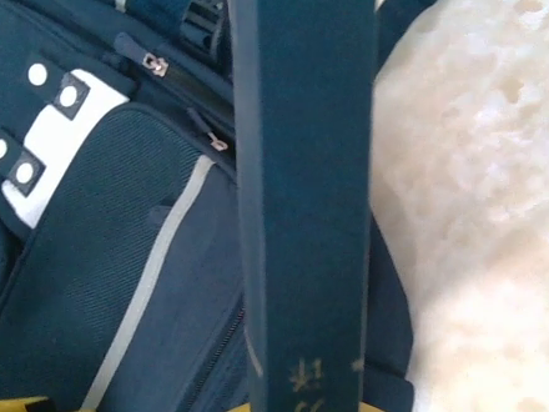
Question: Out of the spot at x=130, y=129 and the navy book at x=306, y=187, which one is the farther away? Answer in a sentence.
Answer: Of the spot at x=130, y=129 and the navy book at x=306, y=187, the one farther from the camera is the spot at x=130, y=129.

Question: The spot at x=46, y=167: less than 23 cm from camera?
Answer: no

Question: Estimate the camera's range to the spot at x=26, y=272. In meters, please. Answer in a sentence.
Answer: From the lens, the spot at x=26, y=272 is about 0.31 m away.

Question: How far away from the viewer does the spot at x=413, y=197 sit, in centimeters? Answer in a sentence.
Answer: The depth of the spot at x=413, y=197 is 27 cm.

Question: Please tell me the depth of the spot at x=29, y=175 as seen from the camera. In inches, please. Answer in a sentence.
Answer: Seen from the camera, the spot at x=29, y=175 lies at a depth of 13 in.

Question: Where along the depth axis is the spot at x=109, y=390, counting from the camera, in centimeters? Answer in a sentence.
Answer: The spot at x=109, y=390 has a depth from the camera of 26 cm.

